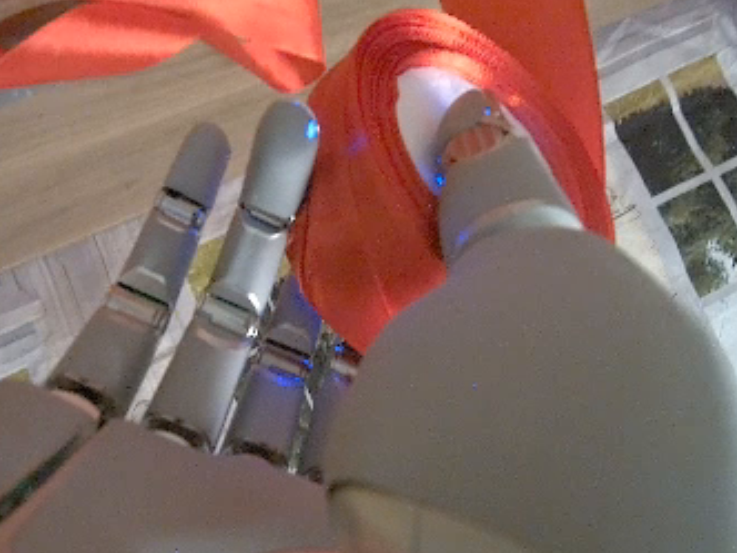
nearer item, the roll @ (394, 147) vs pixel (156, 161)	the roll @ (394, 147)
